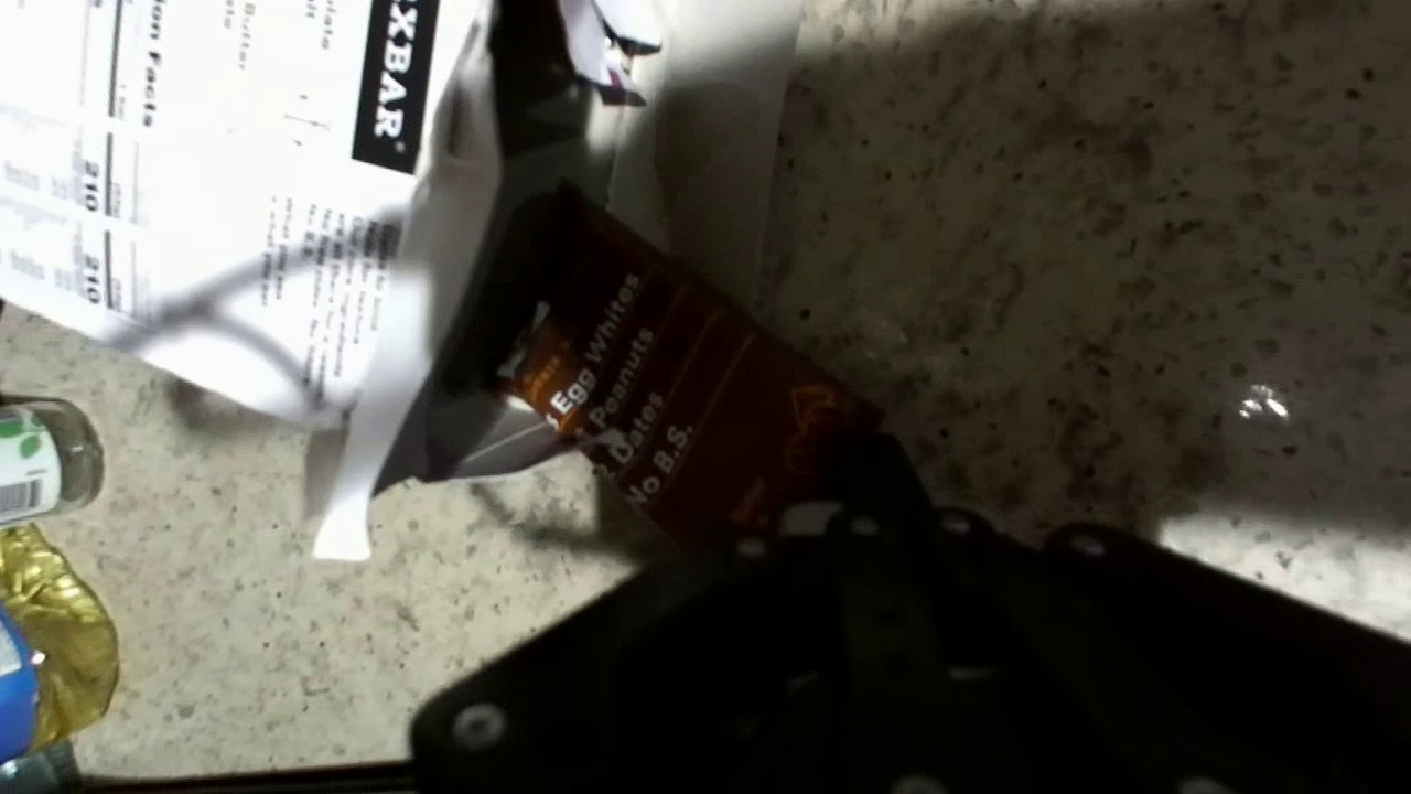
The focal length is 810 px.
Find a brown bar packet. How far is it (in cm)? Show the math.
Position in the image: (688, 400)
Opposite edges: (602, 469), (725, 300)
Size in pixels = √((725 - 602)² + (469 - 300)²) = 209 px
Physical size ≈ 4.9 cm
Distance = focal length × physical size / size in pixels = 810 × 4.9 / 209 = 19.0 cm
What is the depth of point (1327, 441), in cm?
16.7
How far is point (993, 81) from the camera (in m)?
0.180
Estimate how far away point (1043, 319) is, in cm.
18.4
